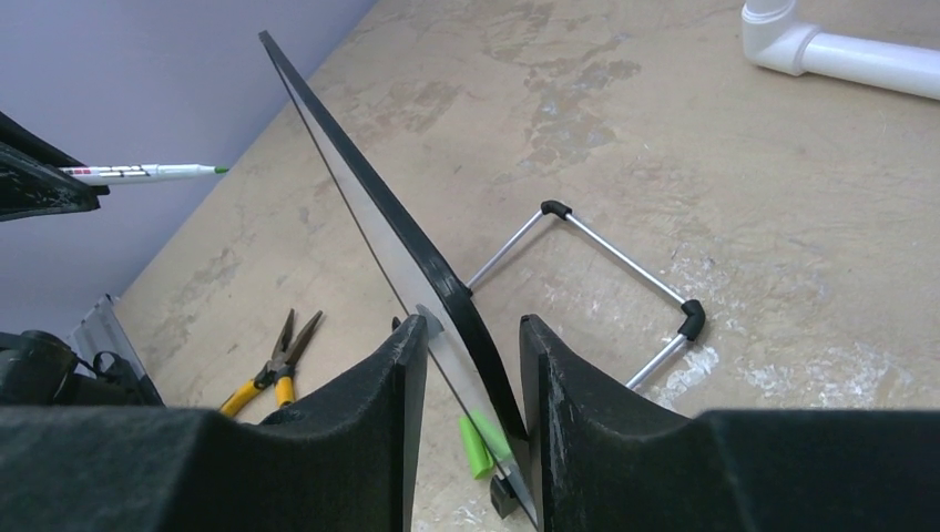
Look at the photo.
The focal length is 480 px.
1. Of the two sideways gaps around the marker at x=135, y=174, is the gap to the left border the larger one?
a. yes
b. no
b
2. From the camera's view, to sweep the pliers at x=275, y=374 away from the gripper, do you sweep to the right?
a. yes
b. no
b
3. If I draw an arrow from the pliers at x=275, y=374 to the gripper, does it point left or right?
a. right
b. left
a
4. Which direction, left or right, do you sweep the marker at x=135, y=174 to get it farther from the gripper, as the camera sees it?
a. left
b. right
a
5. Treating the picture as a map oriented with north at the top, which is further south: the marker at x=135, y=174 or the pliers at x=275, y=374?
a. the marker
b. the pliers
b
